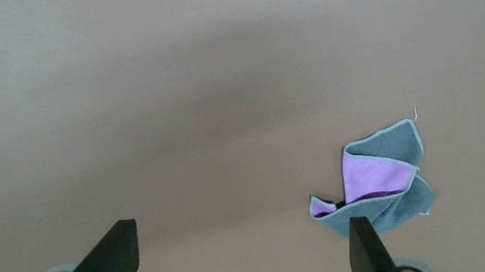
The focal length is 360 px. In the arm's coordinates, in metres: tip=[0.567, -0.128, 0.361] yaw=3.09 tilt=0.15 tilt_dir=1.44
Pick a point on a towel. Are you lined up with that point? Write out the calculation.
Towel: pixel (377, 177)
Spot straight below the gripper: (261, 66)
Error right in the picture: about 0.180 m
Error up in the picture: about -0.181 m
Picture right, in the arm's axes = (cos(yaw), sin(yaw)) = (cos(3.09), sin(3.09)) = (-0.999, 0.052)
Picture up, in the arm's axes = (-sin(yaw), cos(yaw)) = (-0.052, -0.999)
Move = error right * picture right + error up * picture up = 0.180 * (-0.999, 0.052) + (-0.181) * (-0.052, -0.999) = (-0.170, 0.190) m
Goal = tip + move = (0.567, -0.128) + (-0.170, 0.190) = (0.397, 0.062) m
Distance to move = sqrt((-0.170)^2 + 0.190^2) = 0.255 m
Lined up (within 0.02 m)? 0.255 >= 0.02, so no
